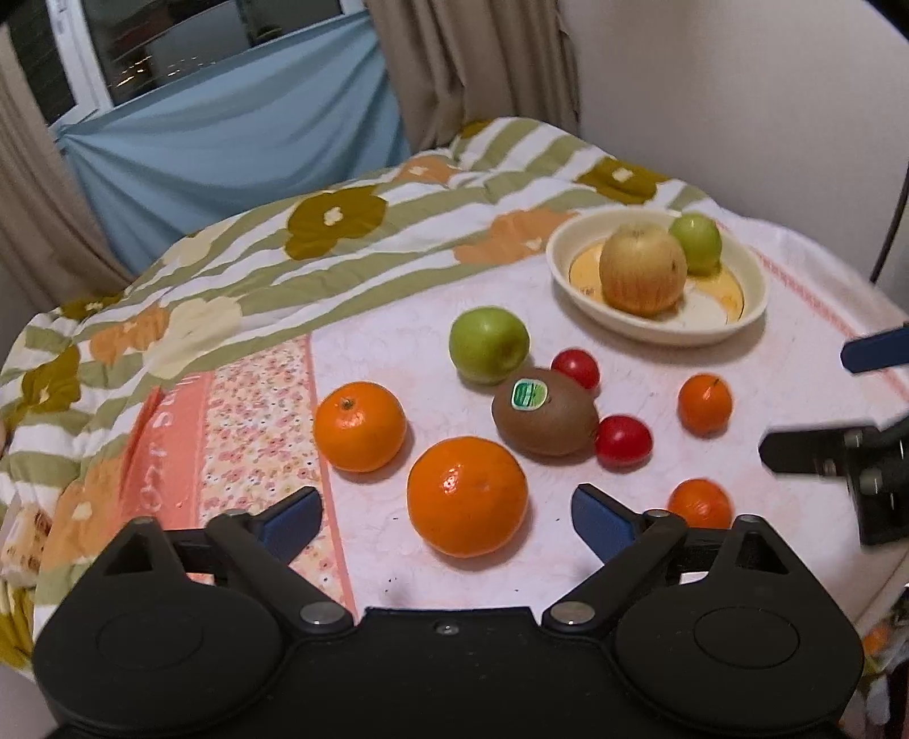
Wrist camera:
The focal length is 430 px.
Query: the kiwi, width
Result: about 6.3 cm
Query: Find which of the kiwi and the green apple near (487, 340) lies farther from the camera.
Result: the green apple
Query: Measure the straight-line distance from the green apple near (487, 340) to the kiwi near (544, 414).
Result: about 6.5 cm
